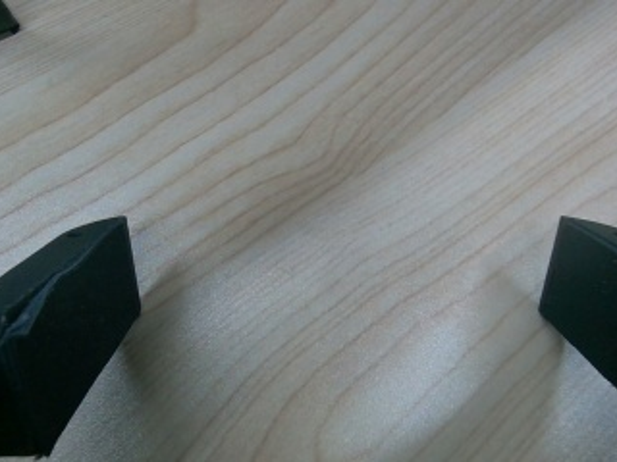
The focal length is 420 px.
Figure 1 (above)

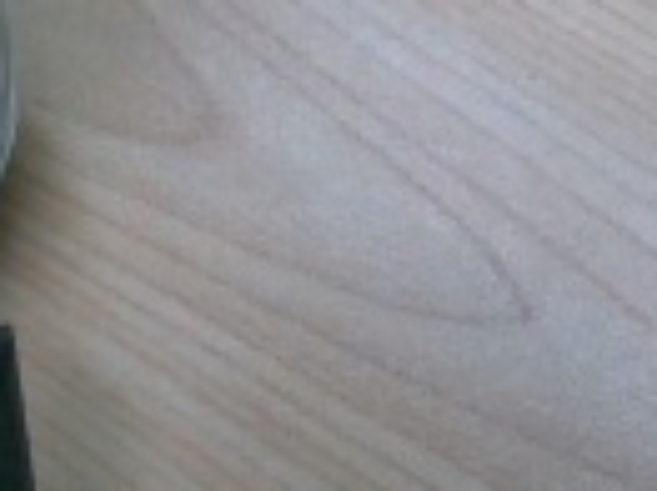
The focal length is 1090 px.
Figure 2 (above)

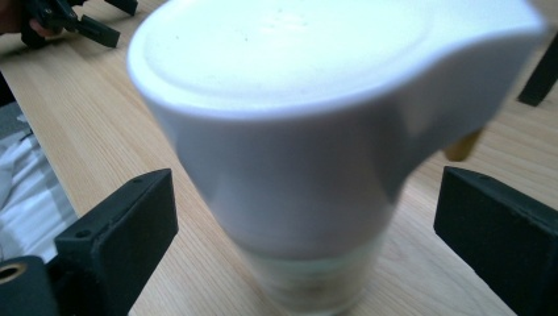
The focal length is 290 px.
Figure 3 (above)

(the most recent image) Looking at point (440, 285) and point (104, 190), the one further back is point (104, 190).
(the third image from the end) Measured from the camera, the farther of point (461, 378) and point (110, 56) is point (110, 56).
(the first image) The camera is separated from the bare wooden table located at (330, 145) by 11.7 centimeters.
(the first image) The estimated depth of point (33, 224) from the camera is 10.5 centimeters.
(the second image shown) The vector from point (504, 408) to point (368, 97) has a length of 4.3 centimeters.
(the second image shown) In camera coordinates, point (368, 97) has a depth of 13.4 centimeters.
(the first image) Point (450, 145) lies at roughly 11.7 centimeters from the camera.
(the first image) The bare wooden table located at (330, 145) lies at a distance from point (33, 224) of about 8.0 centimeters.
